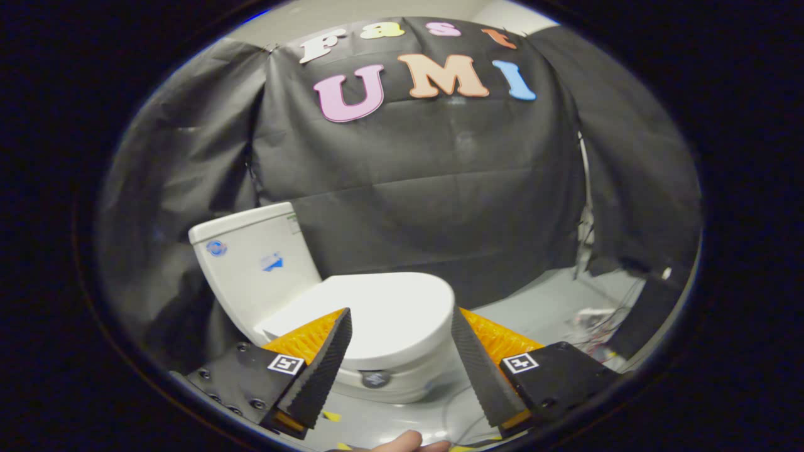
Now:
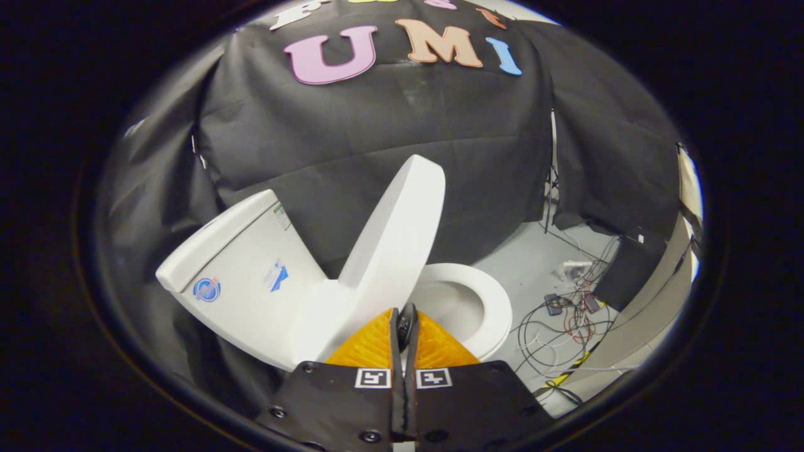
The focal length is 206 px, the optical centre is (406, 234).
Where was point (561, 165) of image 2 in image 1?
[595, 202]
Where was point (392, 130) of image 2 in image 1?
[399, 164]
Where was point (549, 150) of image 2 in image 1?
[579, 184]
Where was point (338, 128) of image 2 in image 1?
[355, 161]
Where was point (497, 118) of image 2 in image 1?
[507, 149]
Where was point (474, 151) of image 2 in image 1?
[482, 184]
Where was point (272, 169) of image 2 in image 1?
[303, 191]
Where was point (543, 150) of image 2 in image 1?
[566, 183]
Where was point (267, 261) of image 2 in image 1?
[268, 249]
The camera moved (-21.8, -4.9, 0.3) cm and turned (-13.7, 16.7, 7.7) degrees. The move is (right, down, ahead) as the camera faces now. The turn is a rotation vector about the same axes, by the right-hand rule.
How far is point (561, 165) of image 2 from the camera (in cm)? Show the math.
Match in image 1: (595, 202)
Lens distortion: too large to triangulate
Depth by eye ≈ 87.4 cm
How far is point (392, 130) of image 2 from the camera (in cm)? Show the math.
Match in image 1: (399, 164)
Lens distortion: too large to triangulate
Depth by eye ≈ 57.8 cm
